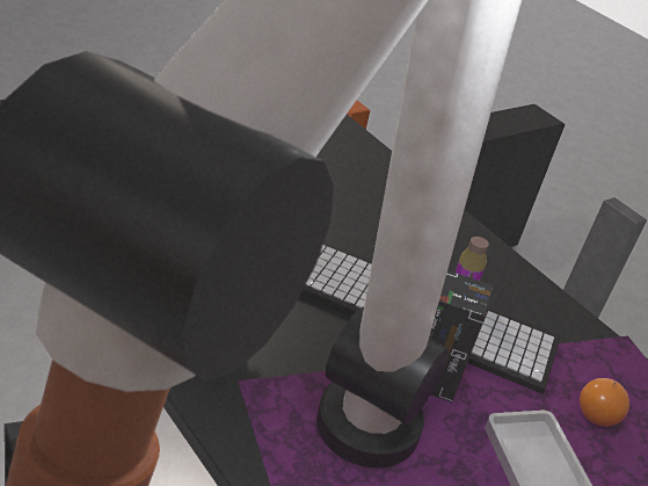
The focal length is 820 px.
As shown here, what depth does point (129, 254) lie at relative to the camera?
31.8 cm

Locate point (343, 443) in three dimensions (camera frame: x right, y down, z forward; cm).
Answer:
(2.5, 25.1, 101.8)

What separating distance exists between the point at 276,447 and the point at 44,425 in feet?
2.136

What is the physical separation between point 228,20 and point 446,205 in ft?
1.435

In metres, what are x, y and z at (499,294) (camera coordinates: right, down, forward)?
(0.297, 0.086, 1.375)

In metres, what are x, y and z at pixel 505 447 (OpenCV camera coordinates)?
(0.247, 0.277, 1.094)

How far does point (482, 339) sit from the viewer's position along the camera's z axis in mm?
1245

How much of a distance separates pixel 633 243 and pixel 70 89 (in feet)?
7.453

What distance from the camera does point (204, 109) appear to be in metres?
0.350

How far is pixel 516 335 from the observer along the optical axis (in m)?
1.271

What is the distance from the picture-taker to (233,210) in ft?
1.009

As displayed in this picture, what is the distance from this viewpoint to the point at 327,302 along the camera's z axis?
4.159 feet

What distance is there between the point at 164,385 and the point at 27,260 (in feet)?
0.268

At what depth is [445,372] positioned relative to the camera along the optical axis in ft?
3.683

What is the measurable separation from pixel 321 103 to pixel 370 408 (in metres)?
0.684

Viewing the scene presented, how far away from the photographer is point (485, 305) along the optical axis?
1.070m

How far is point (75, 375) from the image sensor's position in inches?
15.19
